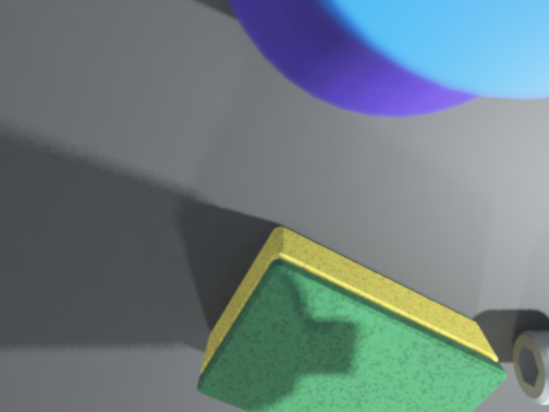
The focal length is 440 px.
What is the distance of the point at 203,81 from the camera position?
0.130 meters

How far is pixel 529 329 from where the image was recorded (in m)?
0.162

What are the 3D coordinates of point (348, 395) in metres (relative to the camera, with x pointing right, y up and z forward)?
(0.024, -0.061, 0.142)

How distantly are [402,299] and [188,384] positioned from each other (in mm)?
94

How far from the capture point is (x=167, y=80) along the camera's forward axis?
13.0 cm

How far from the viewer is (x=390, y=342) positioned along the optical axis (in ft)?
0.434

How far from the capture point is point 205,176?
14.2 cm

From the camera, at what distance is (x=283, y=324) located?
13.1 centimetres

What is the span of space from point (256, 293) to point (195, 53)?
0.070 m

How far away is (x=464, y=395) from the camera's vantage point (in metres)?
0.140

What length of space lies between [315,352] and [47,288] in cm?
9.9

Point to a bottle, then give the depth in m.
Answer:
(453, 5), 0.024 m

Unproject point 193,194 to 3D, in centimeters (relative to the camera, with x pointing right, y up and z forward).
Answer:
(-2.6, 0.4, 14.4)

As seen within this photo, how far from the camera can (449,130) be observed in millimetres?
133

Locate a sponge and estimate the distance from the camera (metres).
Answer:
[346,353], 0.135 metres

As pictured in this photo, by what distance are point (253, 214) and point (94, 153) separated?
53mm
